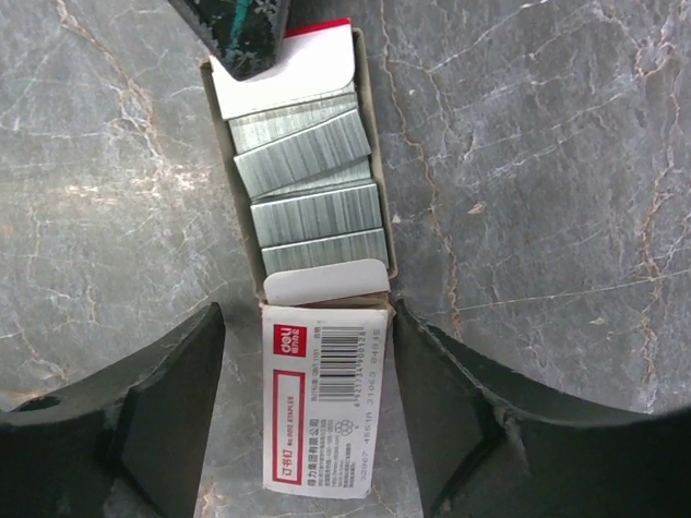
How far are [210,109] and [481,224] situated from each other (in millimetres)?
87

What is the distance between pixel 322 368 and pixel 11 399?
0.387 ft

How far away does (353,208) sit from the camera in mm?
130

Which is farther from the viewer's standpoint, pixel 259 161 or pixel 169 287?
pixel 169 287

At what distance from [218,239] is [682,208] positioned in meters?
0.141

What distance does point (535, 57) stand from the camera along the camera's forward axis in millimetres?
132

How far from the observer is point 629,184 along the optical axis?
0.145m

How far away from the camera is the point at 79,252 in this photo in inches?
5.70

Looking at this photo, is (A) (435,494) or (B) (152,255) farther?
(B) (152,255)

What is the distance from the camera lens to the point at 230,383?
16.3 cm

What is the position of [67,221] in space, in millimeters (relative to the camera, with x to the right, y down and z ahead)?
(-87, -12, 141)

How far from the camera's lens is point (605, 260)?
0.153 meters

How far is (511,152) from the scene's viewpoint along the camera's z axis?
0.140m

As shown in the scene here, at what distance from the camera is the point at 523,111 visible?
13.7 centimetres

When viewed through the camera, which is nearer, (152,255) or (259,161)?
(259,161)

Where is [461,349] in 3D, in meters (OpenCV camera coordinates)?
(0.025, 0.020, 0.107)

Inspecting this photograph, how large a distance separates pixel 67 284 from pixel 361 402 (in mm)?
103

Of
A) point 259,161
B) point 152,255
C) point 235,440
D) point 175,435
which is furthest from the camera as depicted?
point 235,440

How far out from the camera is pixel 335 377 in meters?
0.143

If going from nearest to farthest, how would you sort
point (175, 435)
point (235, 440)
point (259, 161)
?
point (175, 435) → point (259, 161) → point (235, 440)

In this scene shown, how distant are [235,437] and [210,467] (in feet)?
0.057

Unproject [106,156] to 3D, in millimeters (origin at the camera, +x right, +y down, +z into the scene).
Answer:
(-71, -31, 136)

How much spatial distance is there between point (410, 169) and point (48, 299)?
0.125 metres
